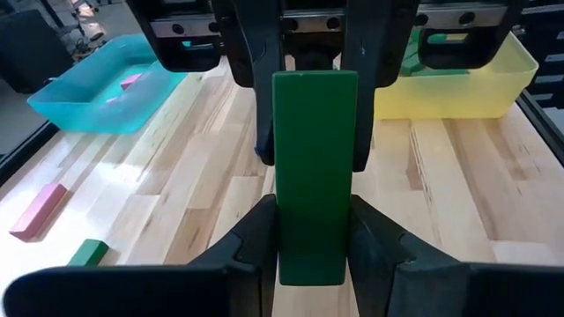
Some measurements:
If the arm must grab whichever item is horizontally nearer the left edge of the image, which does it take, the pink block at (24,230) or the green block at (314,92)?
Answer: the pink block
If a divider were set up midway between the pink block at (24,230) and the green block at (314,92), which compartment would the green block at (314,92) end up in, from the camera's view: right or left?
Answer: right
